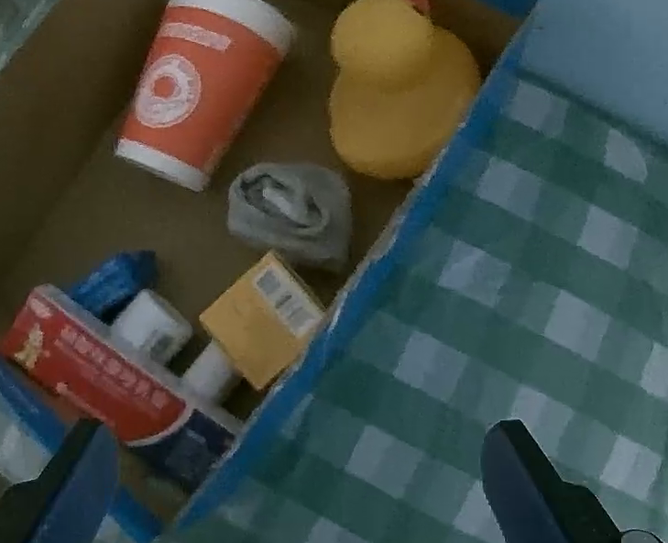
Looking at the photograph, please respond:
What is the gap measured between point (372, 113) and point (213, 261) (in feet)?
0.380

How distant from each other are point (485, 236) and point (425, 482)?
5.27 inches

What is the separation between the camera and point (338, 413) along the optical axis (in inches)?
11.19

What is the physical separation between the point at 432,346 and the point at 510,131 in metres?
0.133

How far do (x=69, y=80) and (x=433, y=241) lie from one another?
223 mm

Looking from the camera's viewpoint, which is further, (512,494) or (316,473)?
(316,473)

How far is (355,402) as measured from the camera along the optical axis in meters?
0.285

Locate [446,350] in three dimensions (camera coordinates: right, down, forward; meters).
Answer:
(0.058, 0.041, 0.286)

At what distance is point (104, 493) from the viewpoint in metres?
0.093

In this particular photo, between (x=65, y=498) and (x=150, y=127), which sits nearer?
(x=65, y=498)

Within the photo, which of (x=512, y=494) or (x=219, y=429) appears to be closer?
(x=512, y=494)

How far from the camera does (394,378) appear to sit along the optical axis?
0.286 metres

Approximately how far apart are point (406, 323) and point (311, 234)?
0.227 ft

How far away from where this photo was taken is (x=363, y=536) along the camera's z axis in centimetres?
26.6

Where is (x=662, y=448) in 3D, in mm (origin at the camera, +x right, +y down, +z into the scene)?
(178, 93, 257)

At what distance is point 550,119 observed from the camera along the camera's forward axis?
0.311m

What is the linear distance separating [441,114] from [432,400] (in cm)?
14.2

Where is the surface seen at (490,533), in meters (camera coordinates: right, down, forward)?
(0.081, 0.133, 0.259)

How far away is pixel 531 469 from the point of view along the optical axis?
0.089 metres

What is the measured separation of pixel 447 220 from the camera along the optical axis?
30.3cm

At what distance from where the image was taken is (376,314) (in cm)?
29.4
